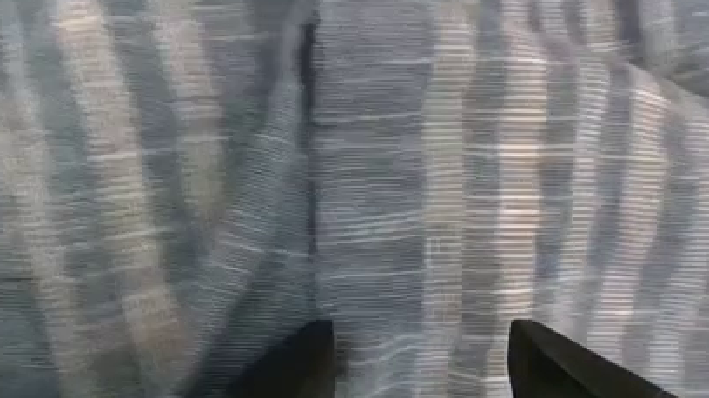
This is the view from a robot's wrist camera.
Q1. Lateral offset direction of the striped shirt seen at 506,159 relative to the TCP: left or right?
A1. Right.

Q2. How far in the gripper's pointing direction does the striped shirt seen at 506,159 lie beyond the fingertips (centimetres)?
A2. 2.0 cm.

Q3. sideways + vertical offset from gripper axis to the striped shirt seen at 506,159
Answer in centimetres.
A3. Right by 1.8 cm and up by 3.3 cm.

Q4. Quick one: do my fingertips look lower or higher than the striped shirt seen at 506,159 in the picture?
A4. Lower.

